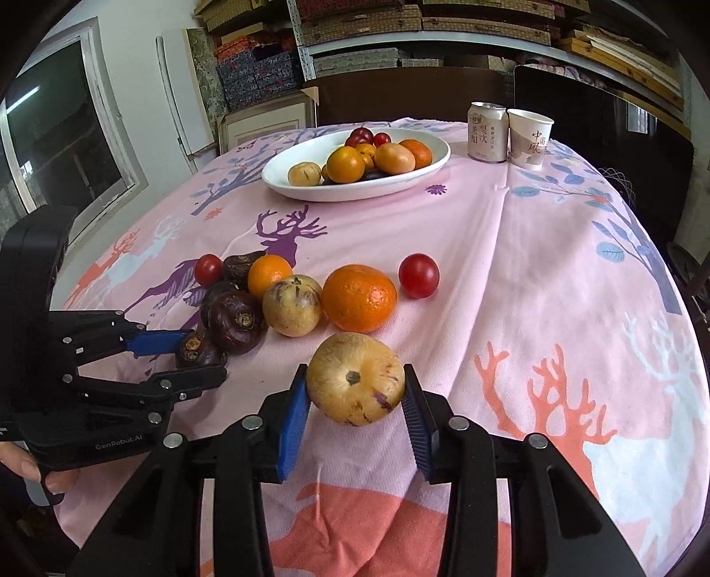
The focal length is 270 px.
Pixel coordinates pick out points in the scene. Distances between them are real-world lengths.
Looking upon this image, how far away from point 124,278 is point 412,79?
117.8 centimetres

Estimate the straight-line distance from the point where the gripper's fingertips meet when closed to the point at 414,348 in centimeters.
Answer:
4.7

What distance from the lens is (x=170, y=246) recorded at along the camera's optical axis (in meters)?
0.312

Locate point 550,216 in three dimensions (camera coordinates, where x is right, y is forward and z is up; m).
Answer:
(0.201, 0.223, 0.090)

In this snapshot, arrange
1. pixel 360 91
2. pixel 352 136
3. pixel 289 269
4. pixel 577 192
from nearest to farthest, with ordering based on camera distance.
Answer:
pixel 289 269 < pixel 577 192 < pixel 352 136 < pixel 360 91

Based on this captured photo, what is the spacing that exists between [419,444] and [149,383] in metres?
0.138

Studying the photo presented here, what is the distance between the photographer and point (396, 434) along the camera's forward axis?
128mm

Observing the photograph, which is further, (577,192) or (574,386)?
(577,192)

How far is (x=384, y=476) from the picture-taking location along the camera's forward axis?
11.5 centimetres

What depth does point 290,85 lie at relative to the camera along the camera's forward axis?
3.458 feet

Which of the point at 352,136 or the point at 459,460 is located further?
the point at 352,136

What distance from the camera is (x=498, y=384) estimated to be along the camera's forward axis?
13.3 cm

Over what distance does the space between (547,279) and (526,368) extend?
80 mm

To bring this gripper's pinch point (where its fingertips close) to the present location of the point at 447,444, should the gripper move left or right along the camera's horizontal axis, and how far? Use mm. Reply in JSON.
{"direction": "right", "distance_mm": 26}

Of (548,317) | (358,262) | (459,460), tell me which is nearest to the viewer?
(459,460)

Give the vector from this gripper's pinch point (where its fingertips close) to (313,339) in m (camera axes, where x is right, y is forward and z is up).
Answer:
(-0.030, 0.049, 0.012)

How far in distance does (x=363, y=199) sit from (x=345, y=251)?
9.4cm

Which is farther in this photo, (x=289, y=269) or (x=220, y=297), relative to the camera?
(x=289, y=269)

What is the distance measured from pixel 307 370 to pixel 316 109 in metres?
1.292

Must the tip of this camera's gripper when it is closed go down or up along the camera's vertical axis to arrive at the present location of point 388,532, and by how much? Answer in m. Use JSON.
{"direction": "down", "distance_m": 0.072}

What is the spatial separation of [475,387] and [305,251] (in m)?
0.181

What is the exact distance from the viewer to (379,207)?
27.6cm

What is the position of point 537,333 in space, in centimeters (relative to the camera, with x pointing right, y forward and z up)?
(11.6, 14.7, -2.0)

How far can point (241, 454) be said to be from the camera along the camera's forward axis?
6.0 centimetres

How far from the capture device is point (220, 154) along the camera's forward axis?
1335 mm

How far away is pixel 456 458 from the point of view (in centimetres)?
6.5

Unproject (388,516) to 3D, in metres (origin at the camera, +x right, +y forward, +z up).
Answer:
(0.015, 0.100, -0.102)
